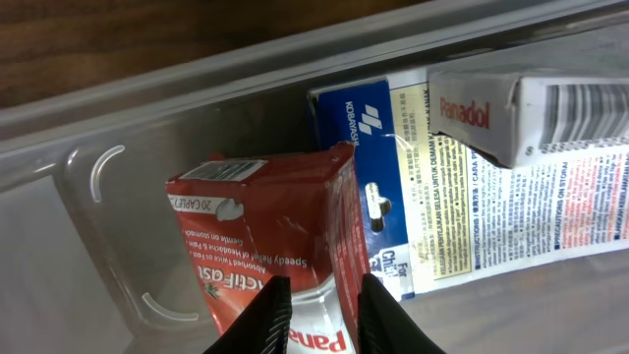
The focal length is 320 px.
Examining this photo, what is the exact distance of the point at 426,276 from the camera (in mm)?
147

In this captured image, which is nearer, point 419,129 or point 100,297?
point 419,129

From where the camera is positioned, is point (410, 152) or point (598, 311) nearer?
point (410, 152)

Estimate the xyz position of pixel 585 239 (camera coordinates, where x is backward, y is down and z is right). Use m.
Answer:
(-0.149, 0.029, 0.126)

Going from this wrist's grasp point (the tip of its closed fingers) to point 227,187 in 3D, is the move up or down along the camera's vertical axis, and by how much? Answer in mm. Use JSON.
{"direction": "up", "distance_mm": 30}

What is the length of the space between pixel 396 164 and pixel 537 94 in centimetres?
6.1

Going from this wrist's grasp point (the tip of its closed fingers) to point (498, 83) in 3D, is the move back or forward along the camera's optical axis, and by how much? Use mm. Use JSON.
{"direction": "back", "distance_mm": 17}

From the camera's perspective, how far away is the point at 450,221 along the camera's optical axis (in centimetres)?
13.9

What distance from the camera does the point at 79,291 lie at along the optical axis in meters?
0.142

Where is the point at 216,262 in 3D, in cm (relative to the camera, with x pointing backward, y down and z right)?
(-11.8, 3.1, -3.7)

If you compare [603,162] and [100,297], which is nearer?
[603,162]

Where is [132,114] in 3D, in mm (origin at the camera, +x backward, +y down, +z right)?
(-142, -28, -83)

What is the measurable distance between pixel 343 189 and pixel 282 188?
0.069 feet

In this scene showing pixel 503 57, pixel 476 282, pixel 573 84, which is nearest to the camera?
pixel 573 84

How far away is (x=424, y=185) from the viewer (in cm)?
13.2

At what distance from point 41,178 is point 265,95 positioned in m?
0.112

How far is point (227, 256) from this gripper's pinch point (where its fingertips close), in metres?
0.037

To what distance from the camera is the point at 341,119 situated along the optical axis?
121mm

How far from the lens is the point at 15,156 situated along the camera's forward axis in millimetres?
144

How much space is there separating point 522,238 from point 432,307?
7.0cm

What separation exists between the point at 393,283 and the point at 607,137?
9.6 centimetres

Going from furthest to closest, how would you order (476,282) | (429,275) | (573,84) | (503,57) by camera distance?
(476,282) > (429,275) > (503,57) > (573,84)

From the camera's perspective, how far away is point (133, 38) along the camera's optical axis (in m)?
0.133

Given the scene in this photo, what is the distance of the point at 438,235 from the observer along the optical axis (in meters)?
0.141

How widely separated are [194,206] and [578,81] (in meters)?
0.116

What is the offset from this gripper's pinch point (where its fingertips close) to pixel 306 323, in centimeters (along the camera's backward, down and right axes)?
(-1.2, 1.5, -0.3)

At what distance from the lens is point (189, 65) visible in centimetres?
13.8
